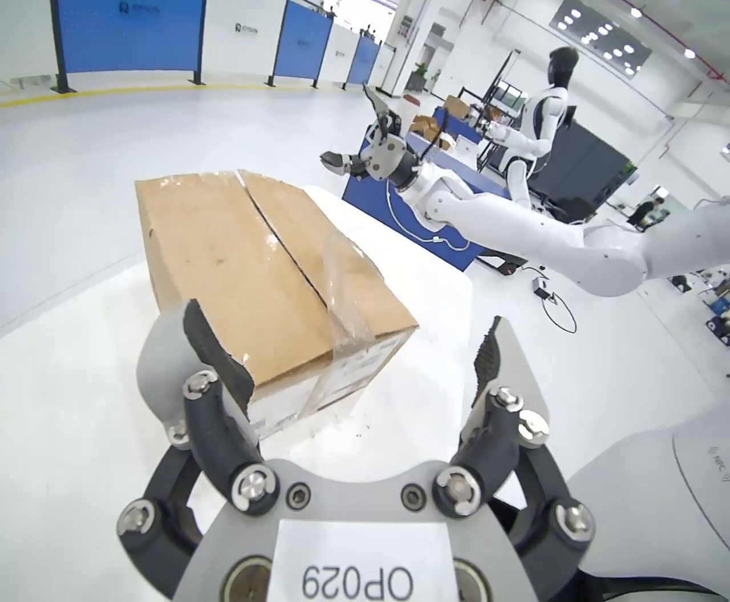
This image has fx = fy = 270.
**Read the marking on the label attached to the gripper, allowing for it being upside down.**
The upside-down label reads OP029.

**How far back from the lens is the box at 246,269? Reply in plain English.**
Around 28.5 cm.

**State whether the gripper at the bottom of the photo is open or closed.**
The gripper is open, with its two fingers spread apart.

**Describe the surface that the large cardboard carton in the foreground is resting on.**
It is resting on a smooth white tabletop.

